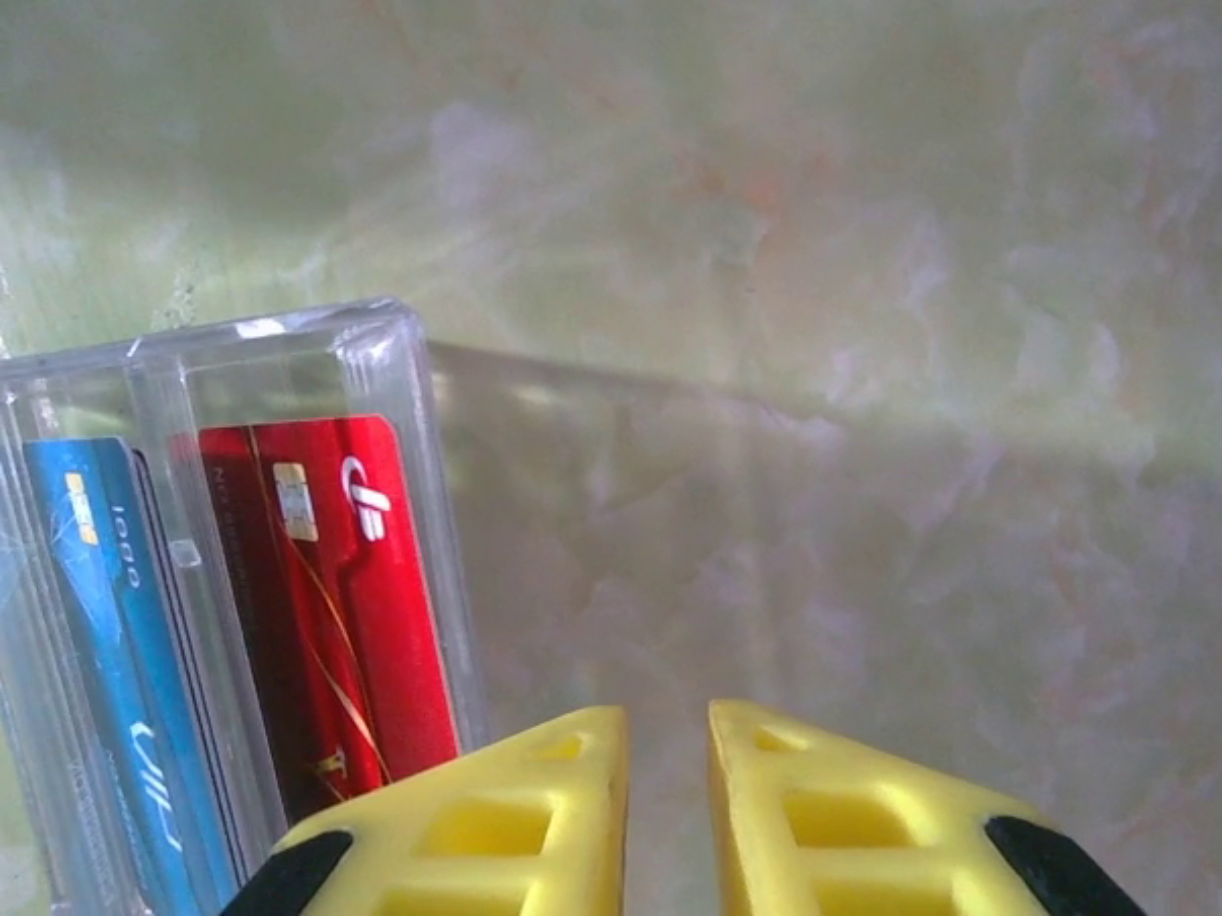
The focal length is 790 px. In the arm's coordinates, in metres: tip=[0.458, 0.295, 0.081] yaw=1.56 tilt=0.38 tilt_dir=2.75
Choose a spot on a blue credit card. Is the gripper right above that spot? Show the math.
Blue credit card: pixel (92, 505)
Spot straight below the gripper: (619, 591)
Error right in the image: about -0.075 m
Error up in the image: about 0.027 m
Image right, in the arm's axes = (cos(yaw), sin(yaw)) = (cos(1.56), sin(1.56)) = (0.011, 1.000)
Image up, in the arm's axes = (-sin(yaw), cos(yaw)) = (-1.000, 0.011)
Move = error right * image right + error up * image up = -0.075 * (0.011, 1.000) + 0.027 * (-1.000, 0.011) = (-0.028, -0.075) m
Target = tip + move = (0.458, 0.295) + (-0.028, -0.075) = (0.430, 0.220) m
Length of the move = sqrt((-0.028)^2 + (-0.075)^2) = 0.080 m
Lined up (within 0.02 m)? 0.080 >= 0.02, so no
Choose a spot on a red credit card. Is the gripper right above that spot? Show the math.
Red credit card: pixel (313, 501)
Spot straight below the gripper: (619, 591)
Error right in the image: about -0.043 m
Error up in the image: about 0.029 m
Image right, in the arm's axes = (cos(yaw), sin(yaw)) = (cos(1.56), sin(1.56)) = (0.011, 1.000)
Image up, in the arm's axes = (-sin(yaw), cos(yaw)) = (-1.000, 0.011)
Move = error right * image right + error up * image up = -0.043 * (0.011, 1.000) + 0.029 * (-1.000, 0.011) = (-0.029, -0.043) m
Target = tip + move = (0.458, 0.295) + (-0.029, -0.043) = (0.429, 0.252) m
Length of the move = sqrt((-0.029)^2 + (-0.043)^2) = 0.052 m
Lined up (within 0.02 m)? 0.052 >= 0.02, so no
